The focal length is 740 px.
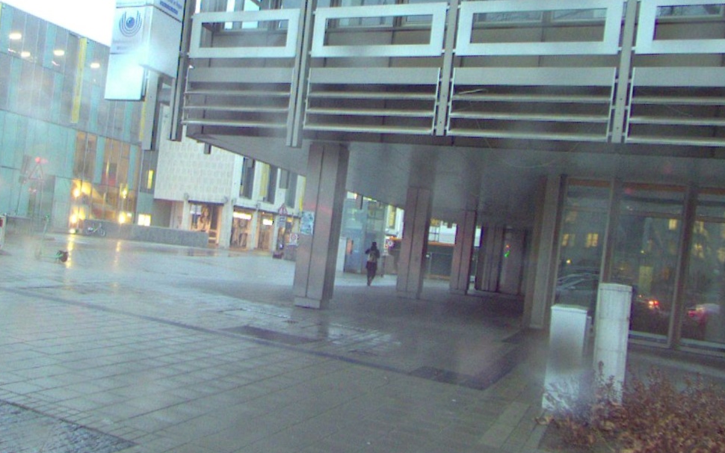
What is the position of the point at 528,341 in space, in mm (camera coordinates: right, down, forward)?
(2684, 1866, 12992)

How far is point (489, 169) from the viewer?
1588cm

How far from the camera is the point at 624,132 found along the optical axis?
11450 millimetres

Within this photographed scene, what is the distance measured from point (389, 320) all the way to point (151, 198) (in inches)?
2648

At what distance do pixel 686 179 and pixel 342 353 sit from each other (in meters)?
8.48

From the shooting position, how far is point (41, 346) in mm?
7036

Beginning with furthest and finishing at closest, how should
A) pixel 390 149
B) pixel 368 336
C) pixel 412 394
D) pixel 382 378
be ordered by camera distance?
pixel 390 149
pixel 368 336
pixel 382 378
pixel 412 394

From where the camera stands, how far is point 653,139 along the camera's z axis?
37.0ft

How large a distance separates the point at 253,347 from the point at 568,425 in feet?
12.6

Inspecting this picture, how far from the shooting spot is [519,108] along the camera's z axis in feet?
42.3

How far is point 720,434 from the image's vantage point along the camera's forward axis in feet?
20.6

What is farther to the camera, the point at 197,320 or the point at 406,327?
the point at 406,327

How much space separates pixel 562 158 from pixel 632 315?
19.2 feet

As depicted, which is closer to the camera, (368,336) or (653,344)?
(368,336)

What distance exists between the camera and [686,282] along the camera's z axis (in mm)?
14940

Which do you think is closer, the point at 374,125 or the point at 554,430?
the point at 554,430

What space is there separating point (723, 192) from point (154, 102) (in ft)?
36.9

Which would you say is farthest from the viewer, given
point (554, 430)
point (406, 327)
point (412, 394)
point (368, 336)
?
point (406, 327)

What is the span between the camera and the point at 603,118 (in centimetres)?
1149

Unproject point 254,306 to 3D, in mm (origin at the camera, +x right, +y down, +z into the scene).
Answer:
(-1985, 1422, 13376)

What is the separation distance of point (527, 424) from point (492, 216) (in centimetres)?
2388

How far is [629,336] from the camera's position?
25.6 ft

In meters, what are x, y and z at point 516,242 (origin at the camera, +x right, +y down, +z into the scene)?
(6.89, 0.74, 35.91)
